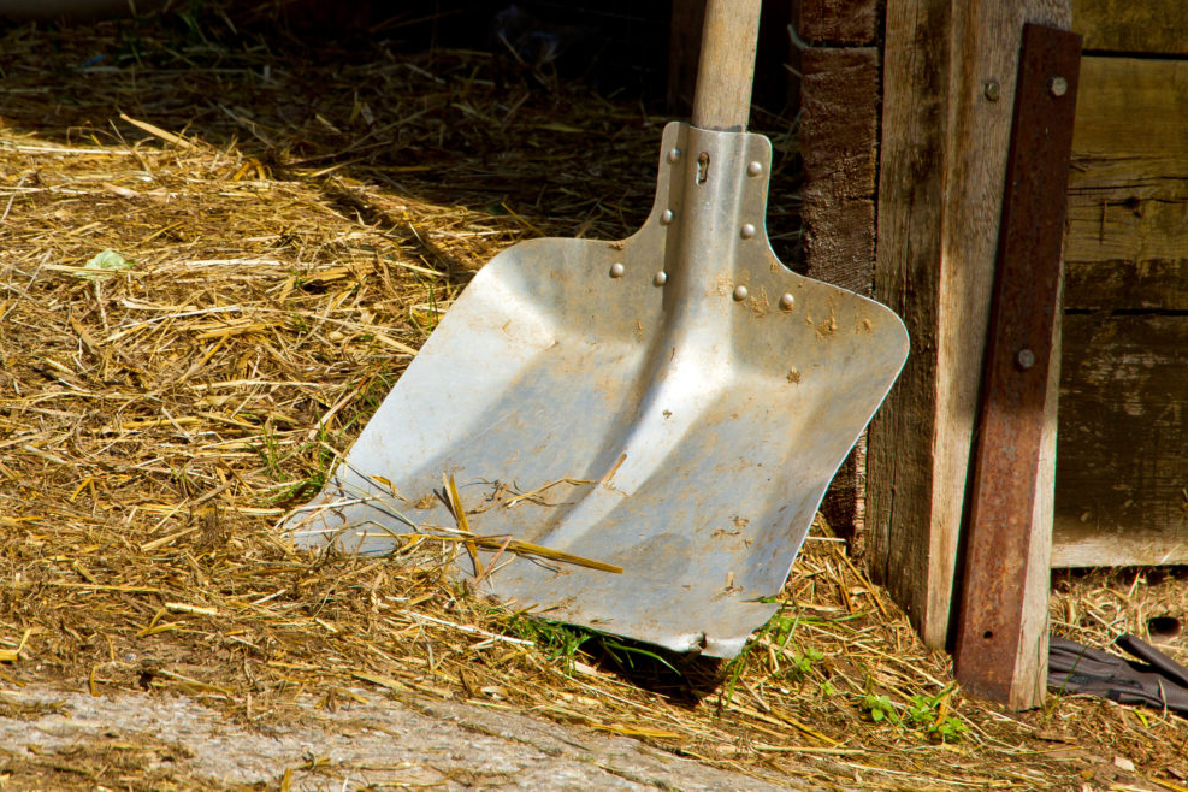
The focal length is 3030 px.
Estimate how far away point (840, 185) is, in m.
4.078
